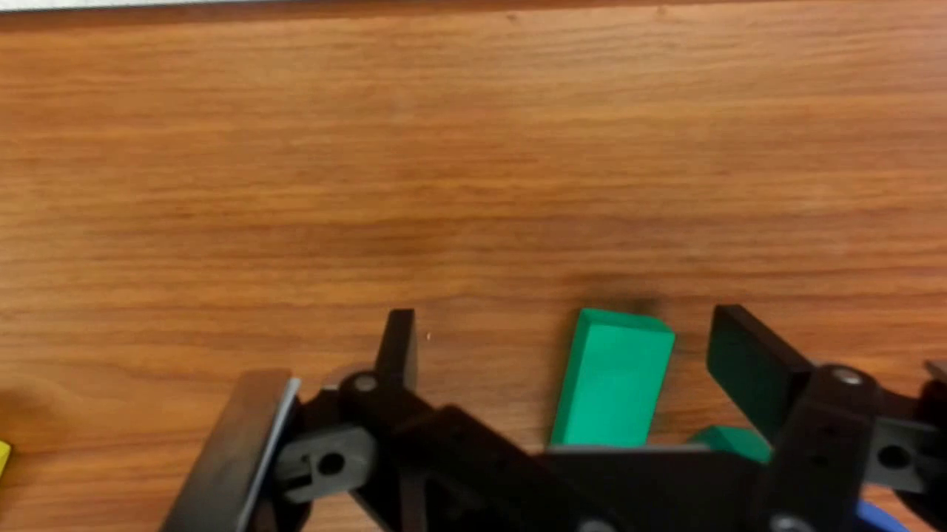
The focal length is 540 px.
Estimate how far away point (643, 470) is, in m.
0.091
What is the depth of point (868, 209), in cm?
18.0
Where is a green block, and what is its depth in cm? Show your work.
Position in the image: (623, 342)
Opposite edges: (566, 372), (658, 393)
Size in pixels = sqrt((658 - 566)^2 + (393 - 372)^2) = 94 px
Actual size ≈ 3.0 cm
Depth = focal length * actual size / size in pixels = 540 * 3.0 / 94 = 17.2 cm
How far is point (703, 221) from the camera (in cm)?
17.9
